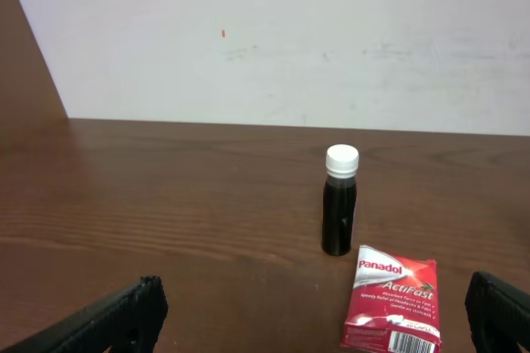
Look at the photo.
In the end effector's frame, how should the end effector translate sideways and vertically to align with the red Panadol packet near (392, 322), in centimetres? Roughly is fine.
right: 6cm; down: 13cm

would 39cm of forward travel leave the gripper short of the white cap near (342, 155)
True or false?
false

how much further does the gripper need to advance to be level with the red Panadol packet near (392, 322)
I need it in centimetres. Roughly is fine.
9cm

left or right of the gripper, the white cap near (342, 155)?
right

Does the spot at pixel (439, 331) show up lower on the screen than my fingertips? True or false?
true

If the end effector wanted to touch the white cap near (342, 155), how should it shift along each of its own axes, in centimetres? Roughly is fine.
right: 3cm; down: 4cm; forward: 20cm

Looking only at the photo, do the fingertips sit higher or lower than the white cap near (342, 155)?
lower

